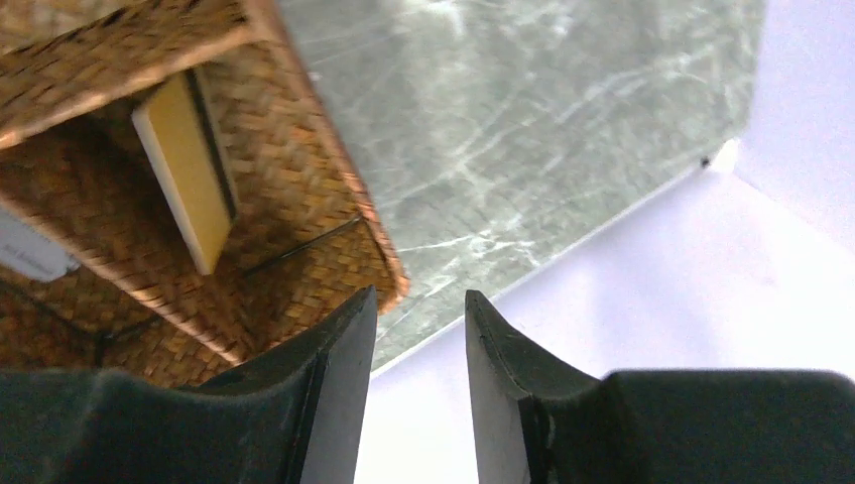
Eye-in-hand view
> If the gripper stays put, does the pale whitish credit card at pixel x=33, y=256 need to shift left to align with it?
no
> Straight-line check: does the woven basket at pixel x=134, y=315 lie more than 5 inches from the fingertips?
yes
